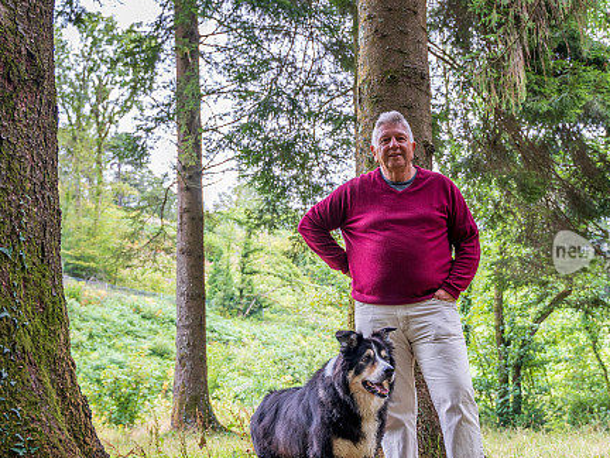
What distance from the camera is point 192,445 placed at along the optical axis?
782cm

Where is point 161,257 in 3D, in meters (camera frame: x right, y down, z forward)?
(-2.90, 0.60, 13.18)

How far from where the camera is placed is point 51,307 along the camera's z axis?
2661 mm

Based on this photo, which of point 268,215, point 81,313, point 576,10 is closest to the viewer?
point 576,10

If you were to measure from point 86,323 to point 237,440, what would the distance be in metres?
13.5

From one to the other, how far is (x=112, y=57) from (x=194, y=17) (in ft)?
4.75

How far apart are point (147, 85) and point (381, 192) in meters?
7.42

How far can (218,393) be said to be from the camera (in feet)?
59.6

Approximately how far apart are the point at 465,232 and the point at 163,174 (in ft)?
26.4

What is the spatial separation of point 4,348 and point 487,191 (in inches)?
359

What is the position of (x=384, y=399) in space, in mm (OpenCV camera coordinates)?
(466, 996, 3778)

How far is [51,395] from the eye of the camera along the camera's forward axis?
2489mm

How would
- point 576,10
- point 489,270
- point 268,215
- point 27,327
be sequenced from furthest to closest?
point 489,270
point 268,215
point 576,10
point 27,327

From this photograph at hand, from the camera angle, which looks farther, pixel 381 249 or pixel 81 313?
pixel 81 313

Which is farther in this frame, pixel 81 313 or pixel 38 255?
pixel 81 313

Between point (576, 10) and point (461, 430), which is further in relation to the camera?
point (576, 10)

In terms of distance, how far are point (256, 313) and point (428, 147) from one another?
23001mm

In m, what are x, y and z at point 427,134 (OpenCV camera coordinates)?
(0.96, -0.73, 5.15)

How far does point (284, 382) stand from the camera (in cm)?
1820

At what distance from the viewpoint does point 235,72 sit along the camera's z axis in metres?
9.83

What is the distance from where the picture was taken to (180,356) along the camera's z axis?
10.5 metres

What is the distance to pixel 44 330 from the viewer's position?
259 cm

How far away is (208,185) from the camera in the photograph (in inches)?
410
